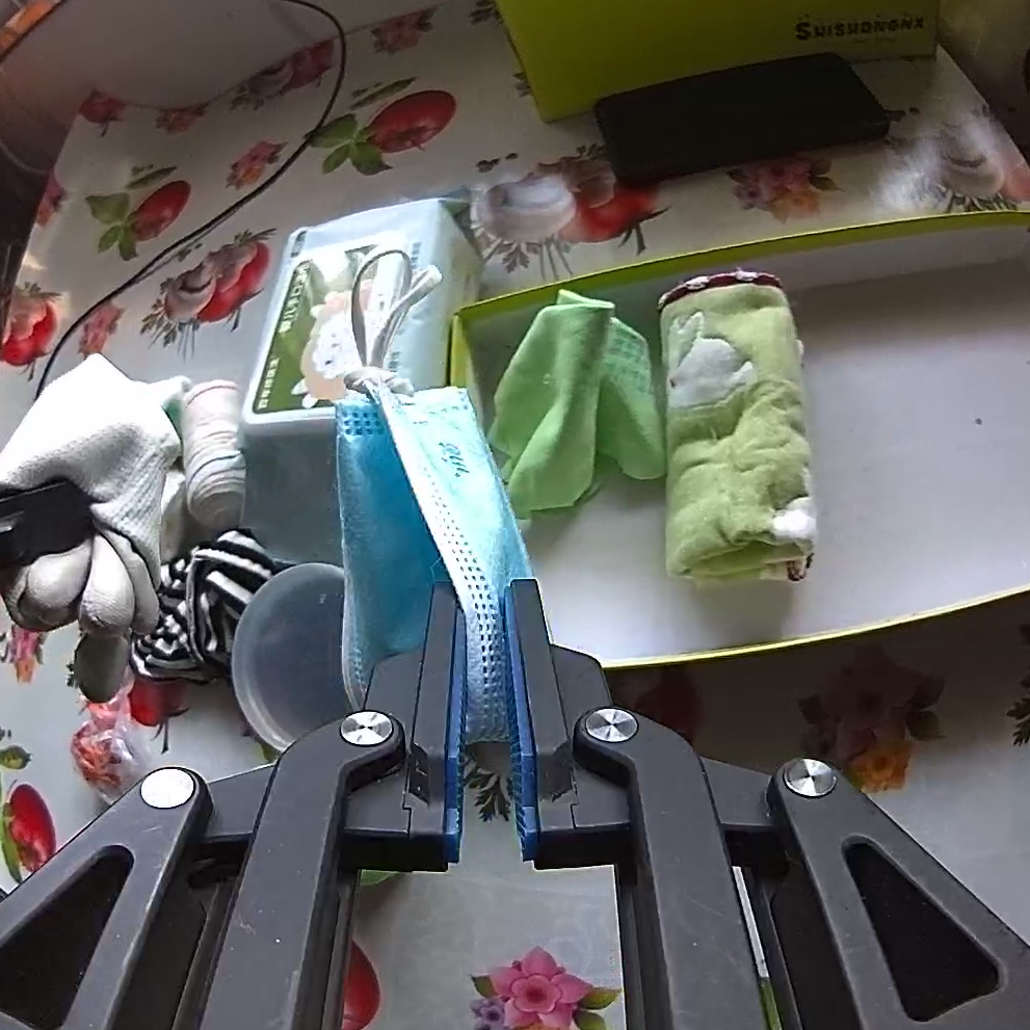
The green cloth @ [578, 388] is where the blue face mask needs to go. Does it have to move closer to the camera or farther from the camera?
Farther.
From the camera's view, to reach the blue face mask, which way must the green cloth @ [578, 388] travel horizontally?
Left.
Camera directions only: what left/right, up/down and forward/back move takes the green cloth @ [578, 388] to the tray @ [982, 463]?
163 mm to the right, then 28 mm down, then 34 mm back.
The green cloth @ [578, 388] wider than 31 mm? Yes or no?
Yes.
